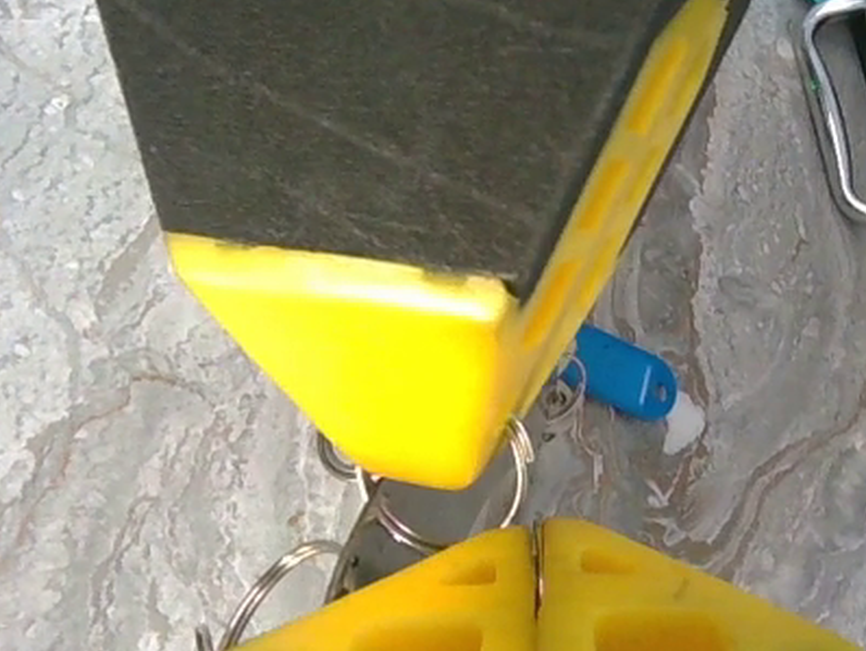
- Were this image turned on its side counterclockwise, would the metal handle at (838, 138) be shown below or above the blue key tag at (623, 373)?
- above
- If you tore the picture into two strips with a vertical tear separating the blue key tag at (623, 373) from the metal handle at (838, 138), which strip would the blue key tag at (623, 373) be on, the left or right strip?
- left
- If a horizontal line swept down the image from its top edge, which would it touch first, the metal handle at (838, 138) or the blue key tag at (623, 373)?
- the metal handle
